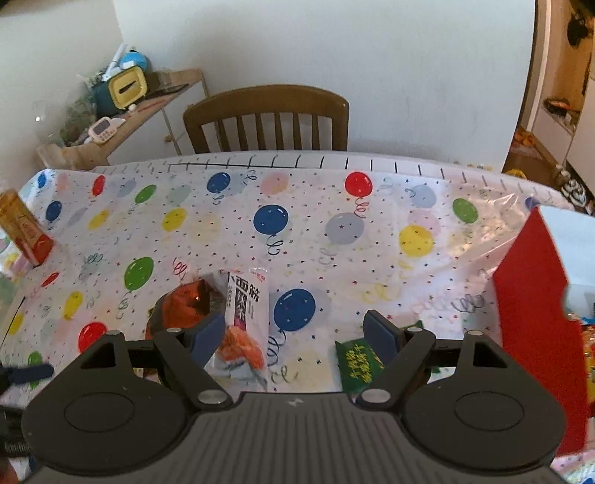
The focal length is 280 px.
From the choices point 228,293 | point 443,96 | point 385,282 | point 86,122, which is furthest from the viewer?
point 443,96

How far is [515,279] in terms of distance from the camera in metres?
0.202

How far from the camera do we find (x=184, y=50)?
0.819 m

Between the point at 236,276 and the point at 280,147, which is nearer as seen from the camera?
the point at 236,276

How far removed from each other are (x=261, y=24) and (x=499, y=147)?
3.479 feet

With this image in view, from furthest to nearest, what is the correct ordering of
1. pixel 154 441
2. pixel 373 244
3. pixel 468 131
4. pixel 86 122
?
pixel 468 131 > pixel 86 122 > pixel 373 244 > pixel 154 441

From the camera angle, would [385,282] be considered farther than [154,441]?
Yes

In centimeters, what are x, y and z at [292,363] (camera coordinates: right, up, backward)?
(-0.2, -9.8, -22.6)

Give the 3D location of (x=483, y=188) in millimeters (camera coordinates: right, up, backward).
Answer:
(284, 91, -342)

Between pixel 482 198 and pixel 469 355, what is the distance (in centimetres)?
36.0

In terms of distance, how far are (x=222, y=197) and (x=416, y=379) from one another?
14.30 inches

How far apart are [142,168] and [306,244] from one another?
0.393 meters

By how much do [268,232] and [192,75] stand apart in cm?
92.7

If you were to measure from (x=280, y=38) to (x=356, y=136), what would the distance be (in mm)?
485

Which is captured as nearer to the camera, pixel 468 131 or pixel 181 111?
pixel 181 111

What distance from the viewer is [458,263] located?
27.0cm

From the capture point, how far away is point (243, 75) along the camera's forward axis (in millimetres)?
897

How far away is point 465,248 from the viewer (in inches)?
11.09

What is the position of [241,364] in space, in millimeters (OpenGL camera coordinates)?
(-40, -87, -197)

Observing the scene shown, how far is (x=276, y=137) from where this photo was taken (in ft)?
2.421

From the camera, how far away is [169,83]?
35.01 inches

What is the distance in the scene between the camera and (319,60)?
81.5 cm

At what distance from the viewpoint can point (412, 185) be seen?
0.358 meters
